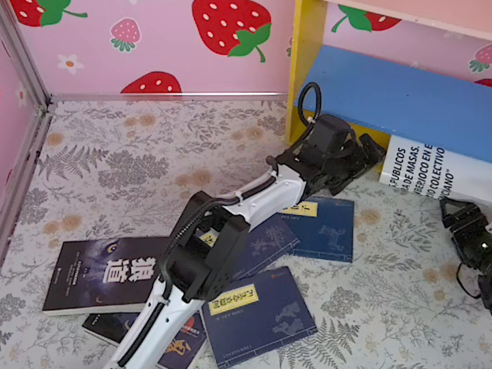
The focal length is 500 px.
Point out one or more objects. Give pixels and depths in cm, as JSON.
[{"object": "black book white chinese title", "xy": [91, 277], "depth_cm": 91.6}]
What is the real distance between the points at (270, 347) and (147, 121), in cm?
60.3
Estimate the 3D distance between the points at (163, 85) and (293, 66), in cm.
42.8
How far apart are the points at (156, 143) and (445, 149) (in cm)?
63.1
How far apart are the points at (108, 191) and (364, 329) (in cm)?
58.5
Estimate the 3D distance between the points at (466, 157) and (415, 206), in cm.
14.5
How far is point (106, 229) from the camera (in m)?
1.010
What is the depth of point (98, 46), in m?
1.161
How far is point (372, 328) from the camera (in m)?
0.879
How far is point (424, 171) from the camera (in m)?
0.989
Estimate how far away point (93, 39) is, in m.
1.152
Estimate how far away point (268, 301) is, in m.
0.901
